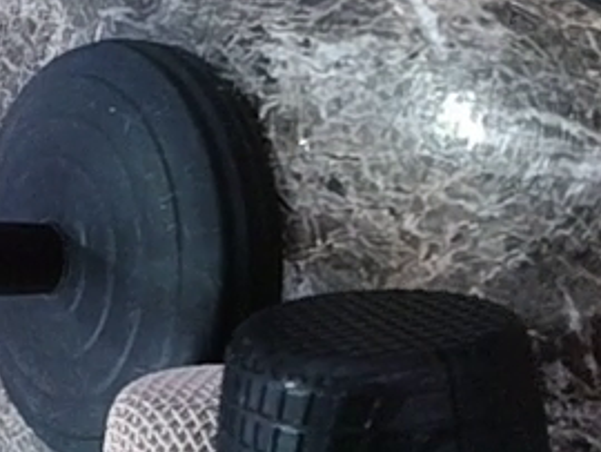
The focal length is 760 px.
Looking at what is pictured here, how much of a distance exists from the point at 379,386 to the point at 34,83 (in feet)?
0.484

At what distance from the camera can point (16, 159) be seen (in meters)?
0.191

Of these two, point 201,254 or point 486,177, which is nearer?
point 486,177

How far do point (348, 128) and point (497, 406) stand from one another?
0.079 m

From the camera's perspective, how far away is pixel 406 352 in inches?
3.18

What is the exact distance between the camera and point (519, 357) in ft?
0.288

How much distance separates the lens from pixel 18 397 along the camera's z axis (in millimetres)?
197

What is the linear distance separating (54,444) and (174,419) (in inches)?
3.34

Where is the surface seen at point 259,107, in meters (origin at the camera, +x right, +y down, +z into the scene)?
(-0.009, -0.025, 0.164)

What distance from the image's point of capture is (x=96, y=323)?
0.167 metres

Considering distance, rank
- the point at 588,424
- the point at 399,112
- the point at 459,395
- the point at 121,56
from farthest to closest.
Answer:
the point at 121,56, the point at 399,112, the point at 588,424, the point at 459,395

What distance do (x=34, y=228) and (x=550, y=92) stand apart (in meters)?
0.116

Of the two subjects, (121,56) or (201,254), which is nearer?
(201,254)

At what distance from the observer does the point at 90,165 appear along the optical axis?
170mm

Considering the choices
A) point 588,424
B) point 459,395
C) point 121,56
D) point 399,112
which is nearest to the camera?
point 459,395

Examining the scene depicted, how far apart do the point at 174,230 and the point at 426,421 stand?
88mm

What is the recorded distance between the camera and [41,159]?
0.600 ft

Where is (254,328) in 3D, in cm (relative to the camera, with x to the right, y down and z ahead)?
(-0.6, 1.3, 9.3)

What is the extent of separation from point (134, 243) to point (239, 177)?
0.091ft

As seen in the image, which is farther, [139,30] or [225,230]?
[139,30]

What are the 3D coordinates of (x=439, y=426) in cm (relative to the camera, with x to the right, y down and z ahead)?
(1.5, 2.1, 7.9)

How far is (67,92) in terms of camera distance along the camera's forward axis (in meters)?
0.180

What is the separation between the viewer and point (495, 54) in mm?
130
